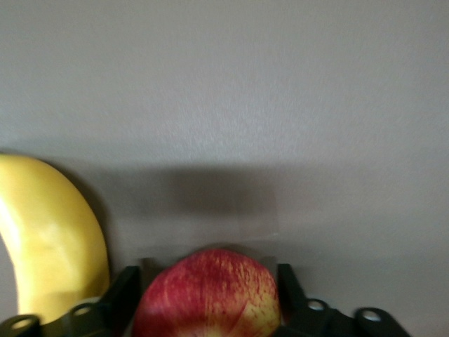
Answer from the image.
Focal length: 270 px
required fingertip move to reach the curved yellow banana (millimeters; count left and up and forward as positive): 76, 33, -28
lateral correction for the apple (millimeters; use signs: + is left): -7
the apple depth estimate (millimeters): 117
